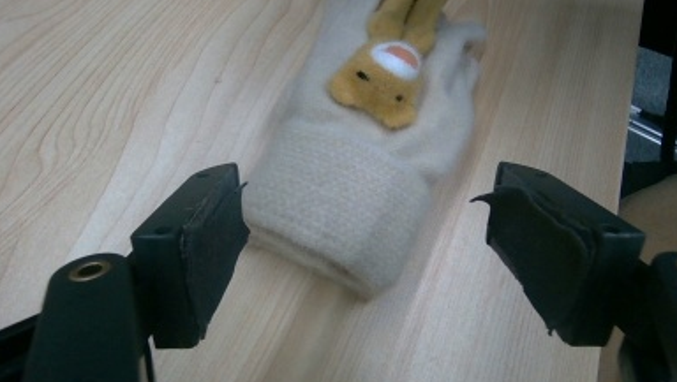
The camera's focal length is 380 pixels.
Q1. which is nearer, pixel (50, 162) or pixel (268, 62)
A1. pixel (50, 162)

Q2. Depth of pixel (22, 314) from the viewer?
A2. 15.0 centimeters

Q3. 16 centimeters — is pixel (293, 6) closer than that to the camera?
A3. no

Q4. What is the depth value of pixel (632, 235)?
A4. 6.7 centimeters

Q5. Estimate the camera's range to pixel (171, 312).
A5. 7.4 centimeters

